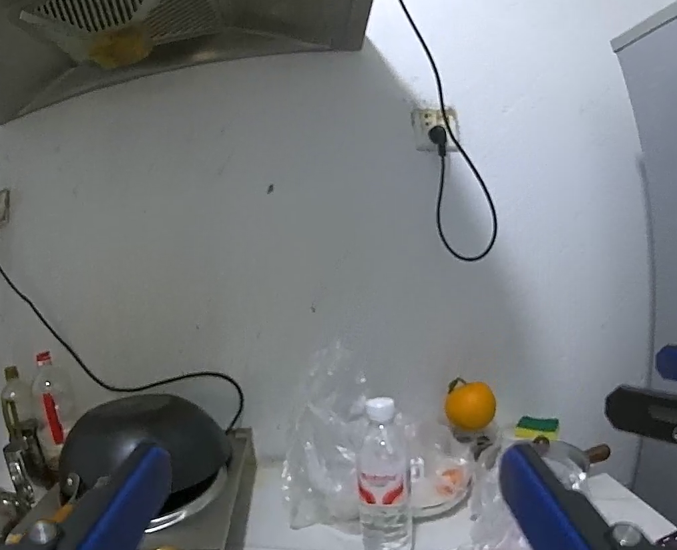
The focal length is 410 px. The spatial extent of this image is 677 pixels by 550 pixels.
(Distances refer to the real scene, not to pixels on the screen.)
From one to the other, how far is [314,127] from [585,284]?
0.672 metres

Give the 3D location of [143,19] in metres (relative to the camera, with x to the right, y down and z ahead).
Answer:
(-0.325, -0.454, 0.546)

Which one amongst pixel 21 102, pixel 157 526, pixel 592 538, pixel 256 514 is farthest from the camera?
pixel 21 102

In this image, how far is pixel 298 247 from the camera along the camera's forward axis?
766mm

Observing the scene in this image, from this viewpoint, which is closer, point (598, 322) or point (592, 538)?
point (592, 538)

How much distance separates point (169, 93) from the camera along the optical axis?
2.447ft

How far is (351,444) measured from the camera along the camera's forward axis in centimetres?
47.9

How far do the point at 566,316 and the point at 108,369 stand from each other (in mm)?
993

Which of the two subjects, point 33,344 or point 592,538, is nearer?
point 592,538

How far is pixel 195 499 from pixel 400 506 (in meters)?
0.275

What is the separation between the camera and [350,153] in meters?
0.770

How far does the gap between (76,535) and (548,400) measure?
935 mm

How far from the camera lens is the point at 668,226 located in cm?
54.6

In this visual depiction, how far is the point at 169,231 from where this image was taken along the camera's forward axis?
750mm

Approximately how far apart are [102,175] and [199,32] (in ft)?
1.161

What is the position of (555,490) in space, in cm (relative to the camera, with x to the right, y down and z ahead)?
(5.4, 5.0, 7.9)

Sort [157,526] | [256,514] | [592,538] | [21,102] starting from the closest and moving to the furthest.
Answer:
[592,538]
[157,526]
[256,514]
[21,102]

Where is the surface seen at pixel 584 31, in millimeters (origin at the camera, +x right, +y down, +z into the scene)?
(641, -674, 799)

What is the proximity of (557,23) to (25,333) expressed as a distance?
1481 millimetres

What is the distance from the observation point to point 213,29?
27.51 inches

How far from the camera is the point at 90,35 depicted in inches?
20.65

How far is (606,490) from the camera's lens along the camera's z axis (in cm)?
48.4

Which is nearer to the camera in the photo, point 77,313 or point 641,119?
point 641,119
